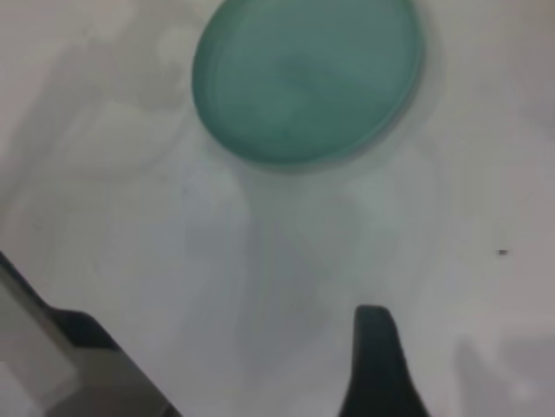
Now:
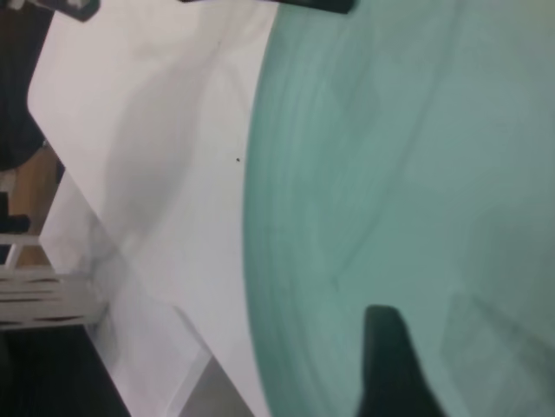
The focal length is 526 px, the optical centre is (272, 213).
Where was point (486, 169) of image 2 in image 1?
[371, 196]
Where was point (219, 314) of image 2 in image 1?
[134, 314]
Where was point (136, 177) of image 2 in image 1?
[43, 195]
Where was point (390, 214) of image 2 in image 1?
[300, 226]
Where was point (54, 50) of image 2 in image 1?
out of view
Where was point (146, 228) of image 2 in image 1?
[51, 242]
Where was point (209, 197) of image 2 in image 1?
[131, 213]
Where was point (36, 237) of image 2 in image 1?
out of view
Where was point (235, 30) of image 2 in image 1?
[168, 81]
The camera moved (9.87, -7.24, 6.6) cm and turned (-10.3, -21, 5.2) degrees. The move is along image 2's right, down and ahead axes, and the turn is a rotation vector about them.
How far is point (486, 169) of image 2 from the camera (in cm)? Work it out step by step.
Same point in image 1: (371, 196)
Lens distortion: small
With the camera's turn undone = (371, 196) rotated by (10.3, 21, -5.2) degrees = (595, 68)
Shift in x = 595 - 486 = 109 px
Pixels from centre = 595 - 272 = 323 px
Depth = (focal length × move right - pixels from centre × move ahead) / shift = (526 × 9.87 - 323 × 6.6) / 109 = (5191.62 - 2131.8) / 109 = 3059.82 / 109 = 28.1 cm
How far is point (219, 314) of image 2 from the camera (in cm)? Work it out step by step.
Same point in image 1: (134, 314)
Lens distortion: small
With the camera's turn undone = (134, 314) rotated by (10.3, 21, -5.2) degrees = (336, 219)
Shift in x = 336 - 219 = 117 px
Pixels from centre = 336 - 272 = 64 px
Depth = (focal length × move right - pixels from centre × move ahead) / shift = (526 × 9.87 - 64 × 6.6) / 117 = (5191.62 - 422.4) / 117 = 4769.22 / 117 = 40.8 cm
